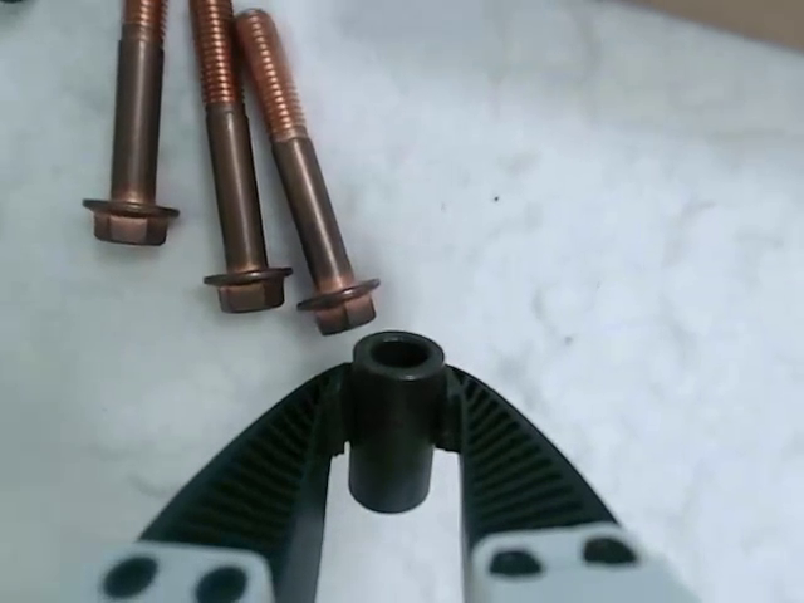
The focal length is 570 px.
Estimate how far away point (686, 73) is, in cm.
13.9
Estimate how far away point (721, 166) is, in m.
0.143
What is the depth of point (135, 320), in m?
0.150
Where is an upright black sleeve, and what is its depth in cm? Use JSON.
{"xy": [392, 440], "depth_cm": 11.7}
